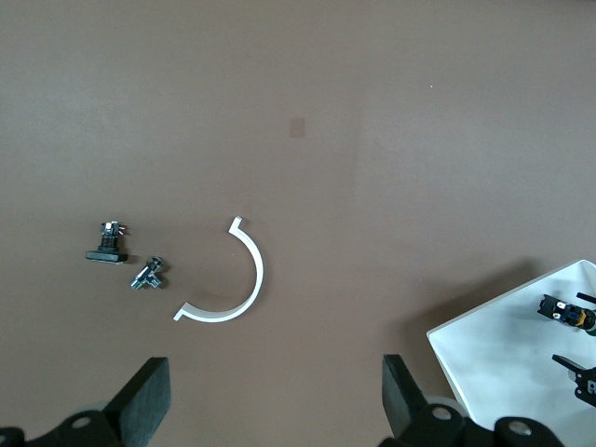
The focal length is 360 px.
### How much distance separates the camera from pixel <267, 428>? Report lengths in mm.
It's roughly 624 millimeters from the lens.

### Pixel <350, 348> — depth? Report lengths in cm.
Estimated at 60.6 centimeters.

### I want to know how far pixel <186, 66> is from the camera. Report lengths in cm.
Maybe 54.5 centimeters.

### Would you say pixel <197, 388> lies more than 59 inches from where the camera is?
no

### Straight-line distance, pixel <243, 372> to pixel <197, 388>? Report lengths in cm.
roughly 8.4 centimeters

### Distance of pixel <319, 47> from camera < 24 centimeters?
no

